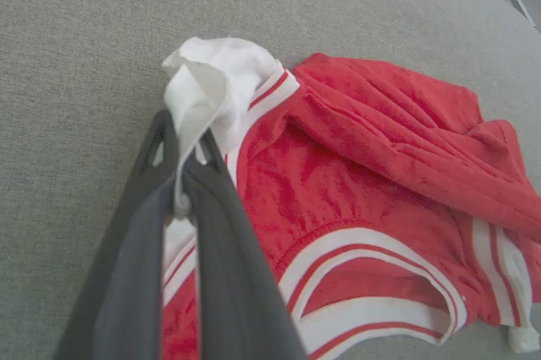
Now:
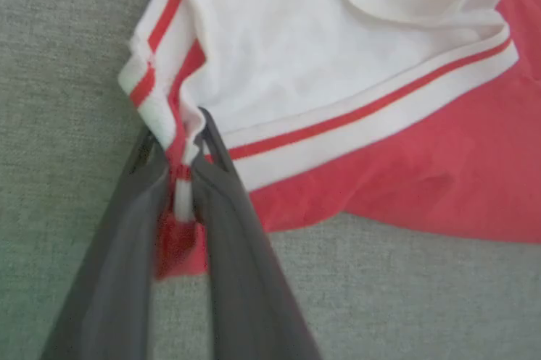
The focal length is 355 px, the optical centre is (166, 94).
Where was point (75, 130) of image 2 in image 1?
[16, 121]
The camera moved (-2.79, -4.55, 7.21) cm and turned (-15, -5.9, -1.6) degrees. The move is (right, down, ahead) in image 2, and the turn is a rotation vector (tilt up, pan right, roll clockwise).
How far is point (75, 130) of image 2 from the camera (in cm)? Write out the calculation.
Same point in image 1: (16, 121)
Lens distortion: small
Without the rotation = (16, 121) rotated by (15, 5.9, 1.6) degrees = (56, 24)
Shift in y = 24 − 130 = -106 px
Pixels from centre = 24 − 94 = -70 px
Depth = (focal length × move down − pixels from centre × move ahead) ÷ shift = (355 × (-4.55) − (-70) × 7.21) ÷ (-106) = (-1615.25 − (-504.7)) ÷ (-106) = -1110.55 ÷ (-106) = 10.5 cm
